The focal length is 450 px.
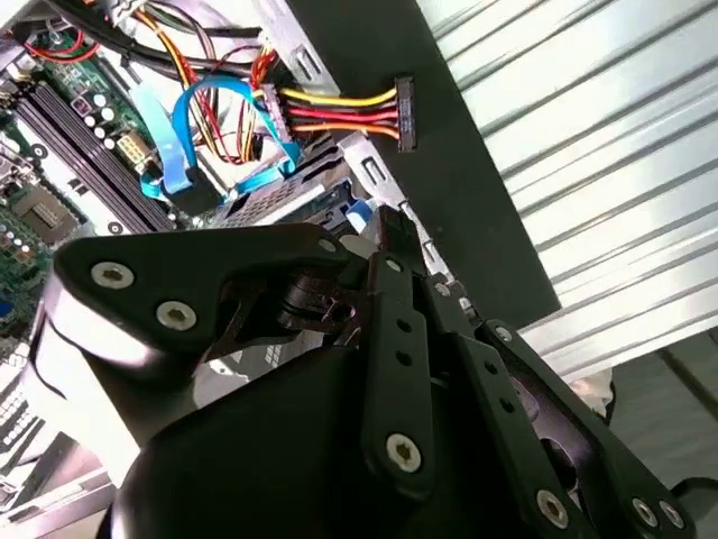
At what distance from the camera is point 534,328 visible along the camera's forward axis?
43.8 cm

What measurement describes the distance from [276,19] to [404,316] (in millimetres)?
114

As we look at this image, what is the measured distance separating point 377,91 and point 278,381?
117 millimetres

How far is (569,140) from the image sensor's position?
0.344 m

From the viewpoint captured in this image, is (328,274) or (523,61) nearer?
(328,274)

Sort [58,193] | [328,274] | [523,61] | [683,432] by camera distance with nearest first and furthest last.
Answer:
1. [328,274]
2. [523,61]
3. [58,193]
4. [683,432]

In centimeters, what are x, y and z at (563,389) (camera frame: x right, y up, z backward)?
(5.2, -3.1, -11.1)

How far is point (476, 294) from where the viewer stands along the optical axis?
0.203 meters

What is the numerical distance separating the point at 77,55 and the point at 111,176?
0.084 metres

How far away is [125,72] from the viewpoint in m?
0.307

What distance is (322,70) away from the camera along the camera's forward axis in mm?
158

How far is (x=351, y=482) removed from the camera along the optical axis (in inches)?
2.48

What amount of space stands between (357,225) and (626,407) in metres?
1.587

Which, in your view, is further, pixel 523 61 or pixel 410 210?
pixel 523 61

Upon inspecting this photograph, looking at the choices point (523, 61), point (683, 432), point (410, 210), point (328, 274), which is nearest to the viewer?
point (328, 274)

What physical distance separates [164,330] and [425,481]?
0.147 ft

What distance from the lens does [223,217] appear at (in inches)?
10.64

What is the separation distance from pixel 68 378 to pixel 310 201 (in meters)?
0.146

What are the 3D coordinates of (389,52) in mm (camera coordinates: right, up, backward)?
(11, 73, -150)

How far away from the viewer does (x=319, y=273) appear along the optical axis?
0.110 metres

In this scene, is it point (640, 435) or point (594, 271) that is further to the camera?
point (640, 435)

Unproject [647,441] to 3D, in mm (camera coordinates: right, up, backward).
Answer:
(1000, -601, -1512)

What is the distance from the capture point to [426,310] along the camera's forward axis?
0.118m
